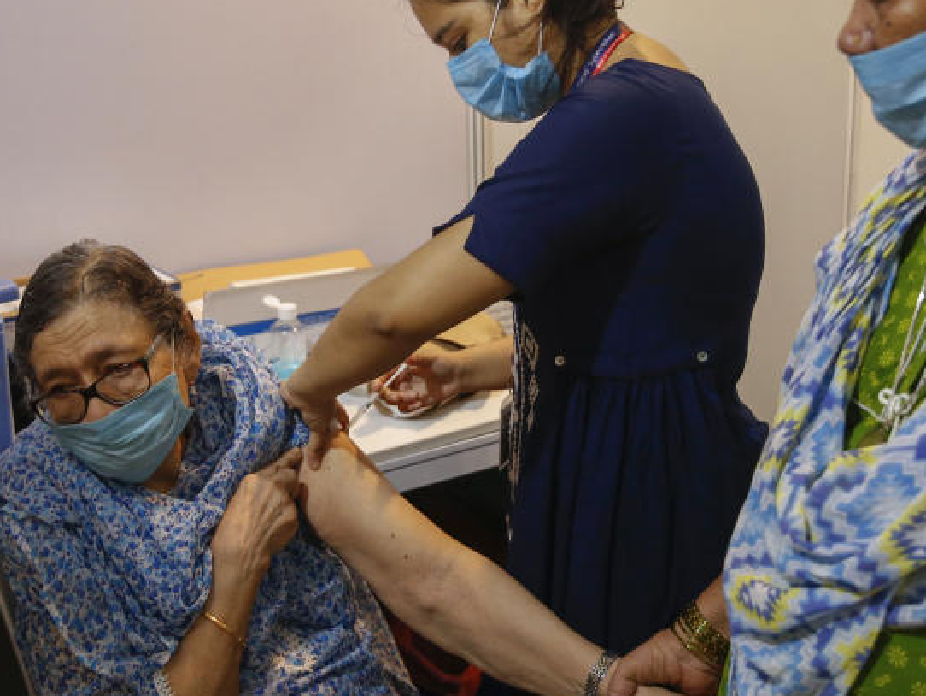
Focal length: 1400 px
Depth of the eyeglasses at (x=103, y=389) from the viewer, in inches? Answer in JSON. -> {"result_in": 55.4}
